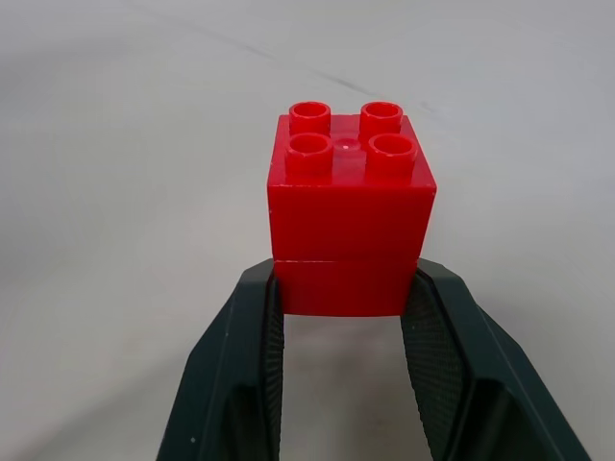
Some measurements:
1. Please determine how far apart the spot at (x=320, y=77) and the red cube at (x=350, y=221) are. Give it in m. Tell me briefly.
The distance is about 0.192 m.
2. Less than 0.038 m between the lens and the spot at (x=353, y=186)?
No
3. From where this photo was taken, how far away is the red cube at (x=350, y=221) (m)? Tell me briefly.
I'd say 0.074 m.
